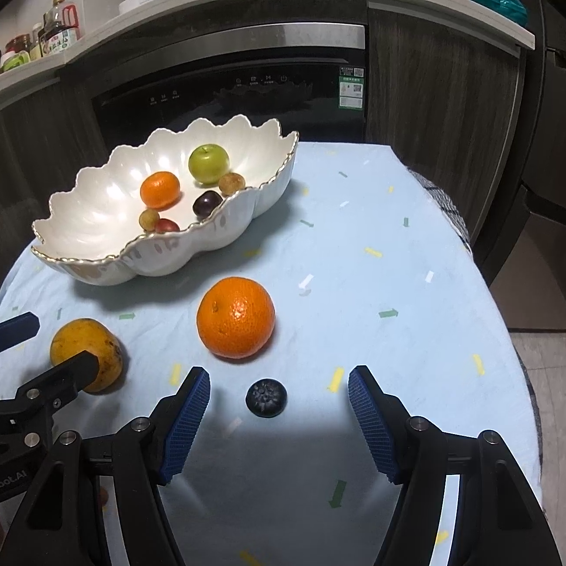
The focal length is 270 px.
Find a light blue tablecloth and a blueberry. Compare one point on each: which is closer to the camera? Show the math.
Light blue tablecloth: pixel (383, 348), depth ≈ 15.2 cm
Blueberry: pixel (266, 398), depth ≈ 13.1 cm
Comparison: 13.1 < 15.2
Closer: blueberry
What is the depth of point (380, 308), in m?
0.170
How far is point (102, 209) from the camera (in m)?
0.270
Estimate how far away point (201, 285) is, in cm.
19.8
